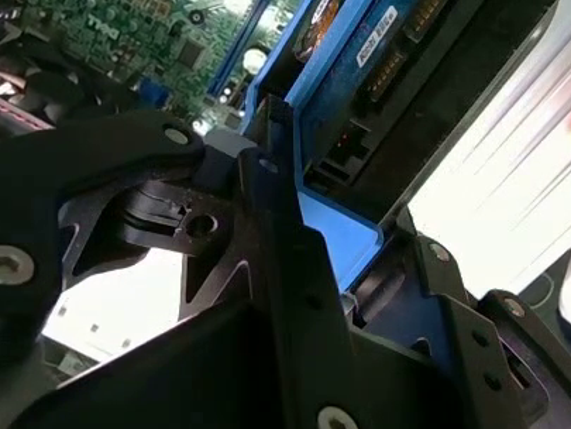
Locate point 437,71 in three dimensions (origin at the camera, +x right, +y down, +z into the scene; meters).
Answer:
(0.036, -0.034, 0.132)

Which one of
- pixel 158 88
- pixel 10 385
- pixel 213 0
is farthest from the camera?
pixel 158 88

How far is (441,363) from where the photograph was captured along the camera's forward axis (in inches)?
3.64

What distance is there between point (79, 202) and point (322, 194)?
6.9 cm

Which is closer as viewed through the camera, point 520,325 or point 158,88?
point 520,325

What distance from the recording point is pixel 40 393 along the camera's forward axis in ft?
0.220

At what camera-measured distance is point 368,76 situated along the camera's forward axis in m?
0.137

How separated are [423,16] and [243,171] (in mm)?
58

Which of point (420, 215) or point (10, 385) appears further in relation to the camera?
point (420, 215)

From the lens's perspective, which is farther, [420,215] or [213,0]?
[420,215]

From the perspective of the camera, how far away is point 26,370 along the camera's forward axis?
0.068 metres

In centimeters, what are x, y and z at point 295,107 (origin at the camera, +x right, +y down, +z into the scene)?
(0.3, -2.9, 15.3)

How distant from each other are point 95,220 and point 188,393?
0.039 m

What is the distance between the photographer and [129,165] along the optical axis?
0.094 m

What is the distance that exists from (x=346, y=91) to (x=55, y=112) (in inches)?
10.20

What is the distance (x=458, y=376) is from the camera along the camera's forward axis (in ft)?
0.283

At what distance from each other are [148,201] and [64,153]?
0.85 inches

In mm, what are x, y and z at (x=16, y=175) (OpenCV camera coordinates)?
(-39, -6, 79)

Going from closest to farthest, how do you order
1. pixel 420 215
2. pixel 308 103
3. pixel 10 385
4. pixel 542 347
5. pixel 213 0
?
pixel 10 385, pixel 542 347, pixel 308 103, pixel 213 0, pixel 420 215

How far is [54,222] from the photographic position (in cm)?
7.6

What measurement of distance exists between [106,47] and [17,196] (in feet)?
1.327

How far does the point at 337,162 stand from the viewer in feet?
0.464

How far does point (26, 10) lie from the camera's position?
0.432 metres
